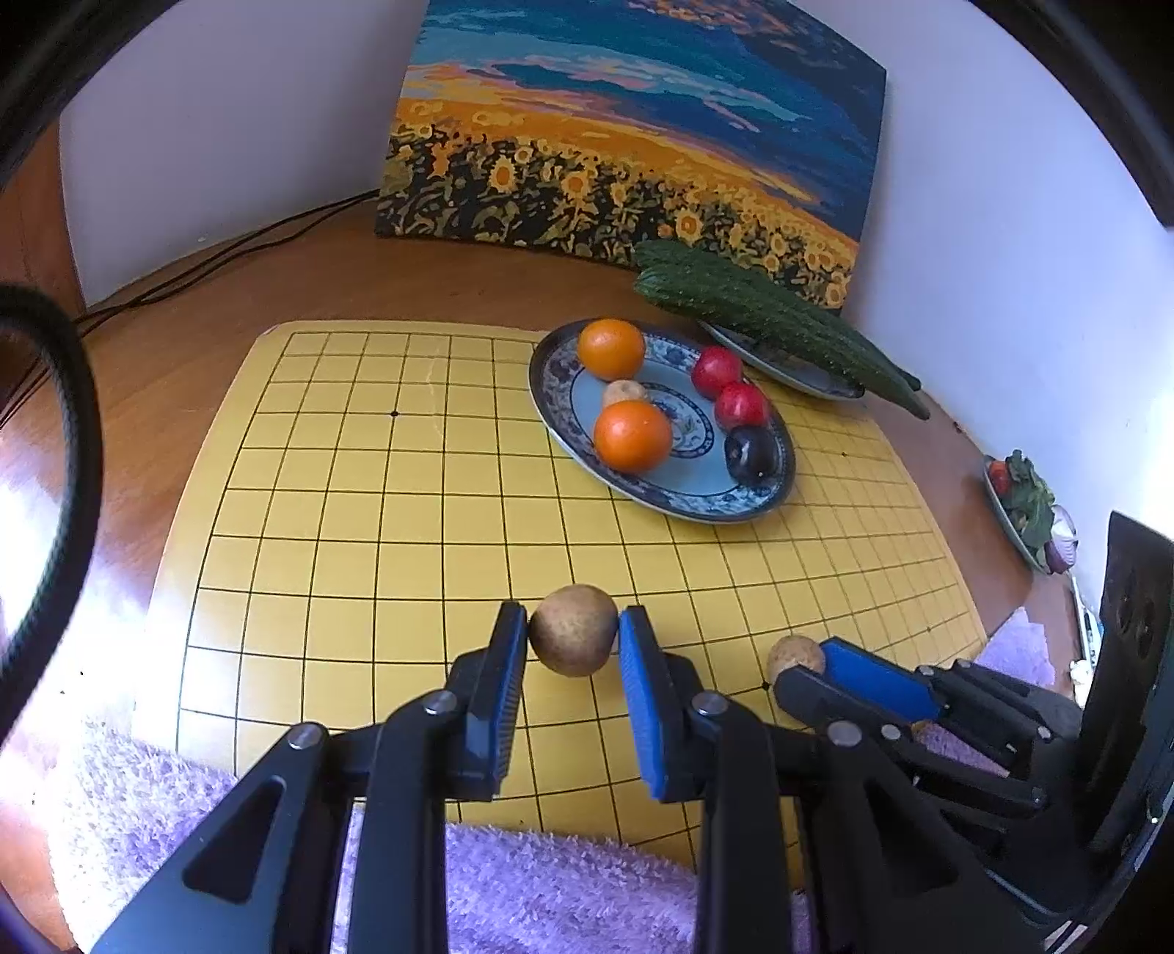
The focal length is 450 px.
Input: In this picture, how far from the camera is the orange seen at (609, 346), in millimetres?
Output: 212 mm
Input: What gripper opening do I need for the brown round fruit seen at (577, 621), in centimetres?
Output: 2.3 cm
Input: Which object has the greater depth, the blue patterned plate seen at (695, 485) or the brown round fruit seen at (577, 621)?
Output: the blue patterned plate
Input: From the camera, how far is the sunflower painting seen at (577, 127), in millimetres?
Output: 283 mm
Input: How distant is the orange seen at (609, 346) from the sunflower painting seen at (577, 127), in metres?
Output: 0.249 m
